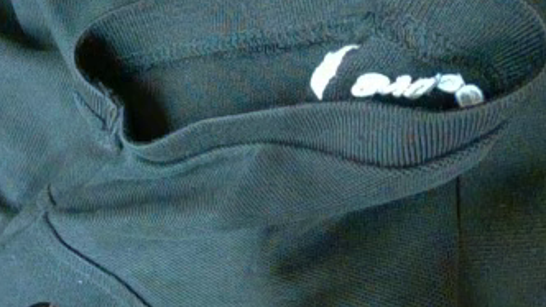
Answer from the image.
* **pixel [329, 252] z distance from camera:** 16.7 cm.
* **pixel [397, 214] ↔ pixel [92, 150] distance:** 11.5 cm.
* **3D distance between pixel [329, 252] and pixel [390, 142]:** 4.4 cm.
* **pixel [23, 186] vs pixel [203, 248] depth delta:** 4.1 cm.
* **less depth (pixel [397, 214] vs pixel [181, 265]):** Pixel [397, 214].
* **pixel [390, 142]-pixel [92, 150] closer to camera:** Pixel [390, 142].
